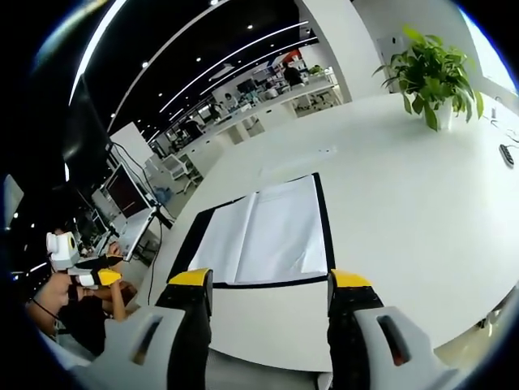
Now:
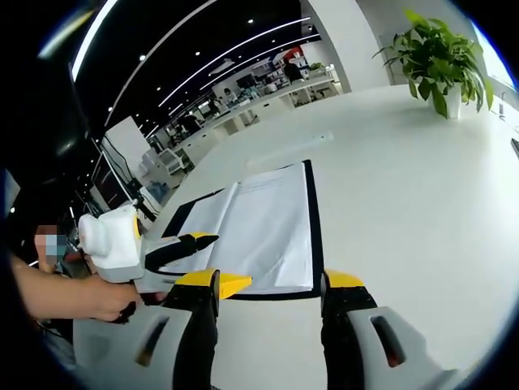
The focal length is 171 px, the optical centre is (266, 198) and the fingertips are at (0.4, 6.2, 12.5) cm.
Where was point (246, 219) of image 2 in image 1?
[269, 224]
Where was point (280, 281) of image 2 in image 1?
[304, 269]
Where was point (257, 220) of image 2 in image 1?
[279, 225]
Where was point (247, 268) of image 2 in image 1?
[277, 262]
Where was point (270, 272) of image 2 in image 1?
[296, 263]
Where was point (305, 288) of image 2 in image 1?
[324, 272]
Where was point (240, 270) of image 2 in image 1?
[271, 264]
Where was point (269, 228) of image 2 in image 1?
[290, 230]
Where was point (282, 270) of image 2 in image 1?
[306, 260]
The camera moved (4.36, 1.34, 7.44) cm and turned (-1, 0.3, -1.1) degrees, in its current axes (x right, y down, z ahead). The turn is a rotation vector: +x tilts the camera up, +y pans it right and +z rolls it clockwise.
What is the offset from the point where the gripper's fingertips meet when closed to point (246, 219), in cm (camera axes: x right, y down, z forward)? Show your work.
Same point in image 1: (269, 224)
Lens distortion: small
Without the rotation = (269, 224) rotated by (1, -0.3, 1.1) degrees = (268, 221)
Parallax in x = 268 - 246 = 22 px
Pixels from centre = 268 - 266 = 2 px
Depth = (focal length * move right - pixels from centre * move ahead) / parallax = (171 * 4.36 - 2 * 7.44) / 22 = (745.56 - 14.88) / 22 = 730.68 / 22 = 33.2 cm
Right of the camera ~ -4.0 cm
Down from the camera ~ 4.2 cm
From the fingertips = (right, down, depth) - fingertips = (-4.0, 4.2, 33.2) - (0.4, 6.2, 12.5) = (-4.4, -2.0, 20.7) cm
Is that point where the fingertips would close? no
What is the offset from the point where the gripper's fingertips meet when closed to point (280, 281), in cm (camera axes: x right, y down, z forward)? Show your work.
Same point in image 1: (304, 269)
Lens distortion: too large to triangulate
Depth ~ 19.9 cm
Right of the camera ~ 1.7 cm
Down from the camera ~ 10.5 cm
From the fingertips = (right, down, depth) - fingertips = (1.7, 10.5, 19.9) - (0.4, 6.2, 12.5) = (1.3, 4.3, 7.4) cm
Is that point where the fingertips would close? no
